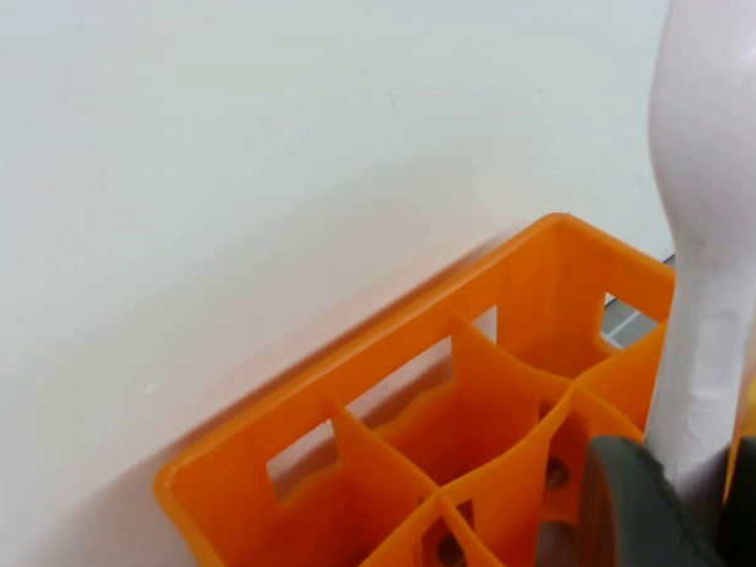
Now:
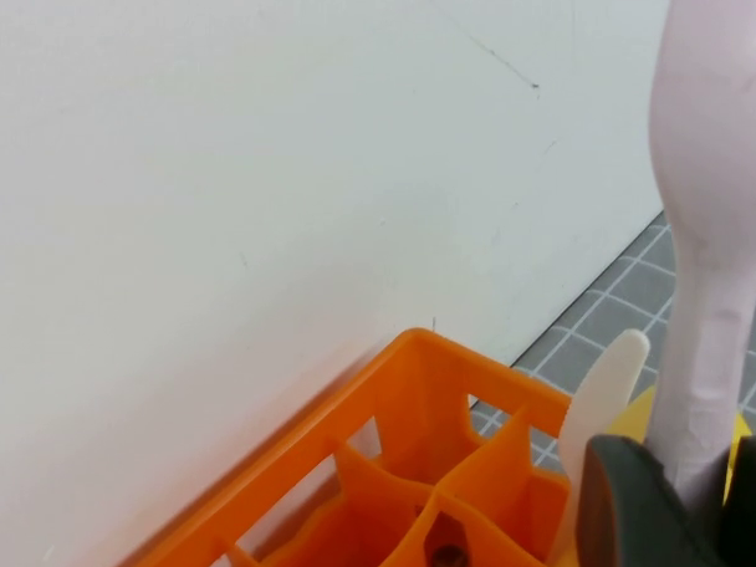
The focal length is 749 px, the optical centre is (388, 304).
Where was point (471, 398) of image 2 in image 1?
[608, 297]
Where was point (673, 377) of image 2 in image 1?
moved
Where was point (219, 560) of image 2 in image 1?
[323, 424]
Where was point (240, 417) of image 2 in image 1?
[358, 280]
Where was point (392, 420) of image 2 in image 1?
[516, 310]
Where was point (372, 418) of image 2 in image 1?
[495, 306]
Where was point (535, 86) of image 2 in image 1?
out of view
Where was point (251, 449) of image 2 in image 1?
[363, 318]
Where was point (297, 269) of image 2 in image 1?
[443, 122]
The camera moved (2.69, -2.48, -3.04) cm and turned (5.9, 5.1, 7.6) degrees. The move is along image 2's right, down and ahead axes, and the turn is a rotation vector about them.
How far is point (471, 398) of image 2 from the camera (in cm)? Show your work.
Same point in image 1: (608, 297)
Lens distortion: small
Corrected for the turn = (608, 297) rotated by (-5.9, -5.1, -7.6) degrees = (540, 349)
Parallax in x = 540 - 471 = 69 px
Pixels from centre = 540 - 388 = 152 px
Depth = (focal length * move right - pixels from centre * move ahead) / parallax = (749 * 2.69 - 152 * (-3.04)) / 69 = (2014.81 - (-462.08)) / 69 = 2476.89 / 69 = 35.9 cm
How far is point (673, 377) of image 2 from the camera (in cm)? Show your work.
Same point in image 1: it moved, so can't triangulate
Depth by eye ~ 11.3 cm
